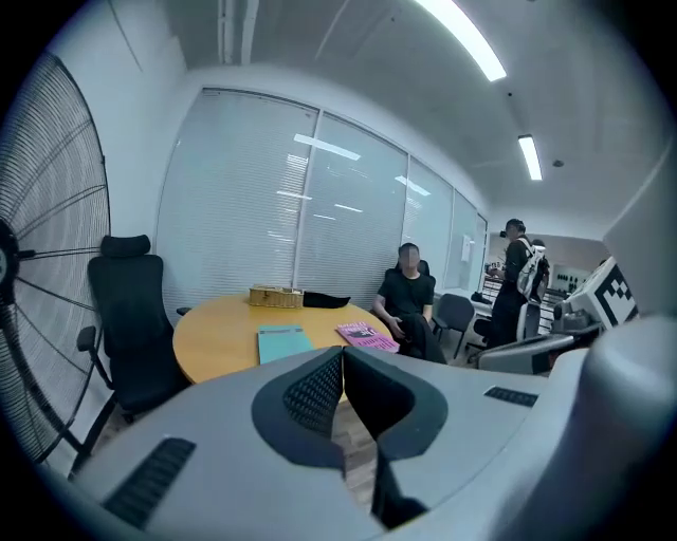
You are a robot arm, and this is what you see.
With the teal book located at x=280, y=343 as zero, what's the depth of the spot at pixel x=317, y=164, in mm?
approximately 659 mm
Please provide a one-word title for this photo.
Office
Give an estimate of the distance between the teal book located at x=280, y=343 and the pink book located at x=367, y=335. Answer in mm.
approximately 338 mm
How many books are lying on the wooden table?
There are two books on the table.
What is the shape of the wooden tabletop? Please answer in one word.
Round
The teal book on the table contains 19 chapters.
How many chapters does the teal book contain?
19 chapters
